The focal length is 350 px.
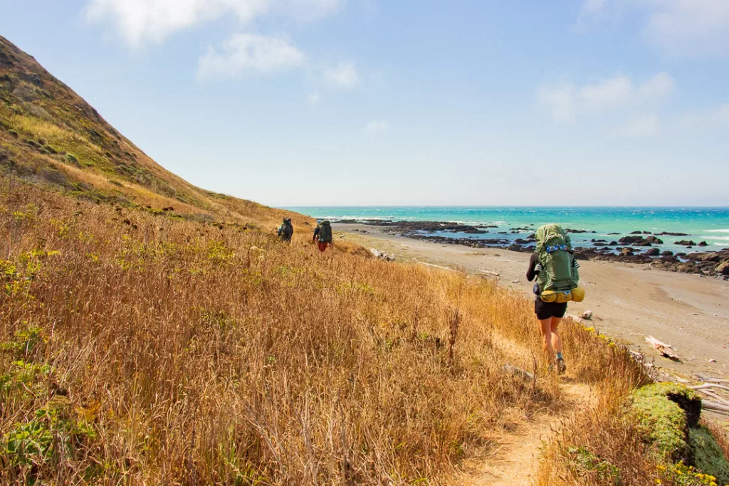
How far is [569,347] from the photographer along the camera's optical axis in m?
5.52

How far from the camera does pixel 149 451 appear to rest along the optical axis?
197 cm

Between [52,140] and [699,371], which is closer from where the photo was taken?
[699,371]

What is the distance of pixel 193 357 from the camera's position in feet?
9.78

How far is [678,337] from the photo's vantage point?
969 centimetres

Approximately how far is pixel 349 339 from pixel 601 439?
7.83 ft

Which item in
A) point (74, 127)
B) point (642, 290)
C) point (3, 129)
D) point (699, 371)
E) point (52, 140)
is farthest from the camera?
point (74, 127)

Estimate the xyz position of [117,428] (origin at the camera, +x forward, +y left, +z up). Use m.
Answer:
(2.07, 1.46, -1.09)

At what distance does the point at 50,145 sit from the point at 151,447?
3232 cm

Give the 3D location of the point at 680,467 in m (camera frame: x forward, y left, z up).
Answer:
(2.30, -2.07, -1.47)

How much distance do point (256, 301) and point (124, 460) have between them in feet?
8.79

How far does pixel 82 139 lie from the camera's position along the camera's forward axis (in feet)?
98.7

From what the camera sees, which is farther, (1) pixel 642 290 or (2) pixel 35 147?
(2) pixel 35 147

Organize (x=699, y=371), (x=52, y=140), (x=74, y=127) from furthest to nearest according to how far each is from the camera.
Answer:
(x=74, y=127) → (x=52, y=140) → (x=699, y=371)

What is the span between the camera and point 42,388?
2.05m

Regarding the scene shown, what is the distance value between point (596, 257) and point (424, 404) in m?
30.0

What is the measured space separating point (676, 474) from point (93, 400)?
3.72m

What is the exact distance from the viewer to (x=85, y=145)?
29328 mm

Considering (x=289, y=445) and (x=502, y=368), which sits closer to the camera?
(x=289, y=445)

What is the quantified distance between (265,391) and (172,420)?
590 mm

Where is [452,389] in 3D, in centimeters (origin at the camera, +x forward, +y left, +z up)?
(345, -86, -144)

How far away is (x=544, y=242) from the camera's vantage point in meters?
5.03

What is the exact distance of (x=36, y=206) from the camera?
709cm
